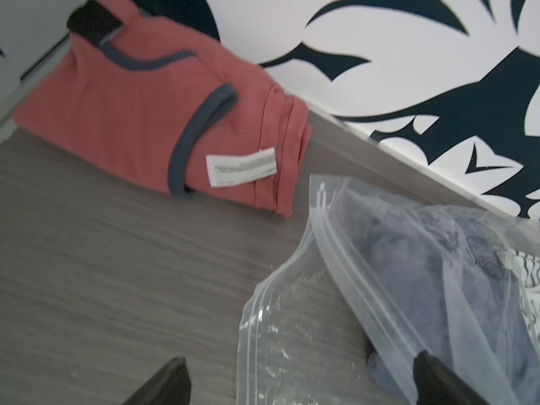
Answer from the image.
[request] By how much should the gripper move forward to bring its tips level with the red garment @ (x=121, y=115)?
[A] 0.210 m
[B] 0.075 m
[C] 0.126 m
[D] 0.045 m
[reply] A
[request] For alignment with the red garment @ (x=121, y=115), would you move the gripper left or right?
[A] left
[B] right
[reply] A
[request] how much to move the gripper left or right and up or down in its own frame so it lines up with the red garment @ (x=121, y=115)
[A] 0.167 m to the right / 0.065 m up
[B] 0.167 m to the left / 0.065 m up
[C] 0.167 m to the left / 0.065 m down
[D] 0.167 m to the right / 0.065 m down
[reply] B
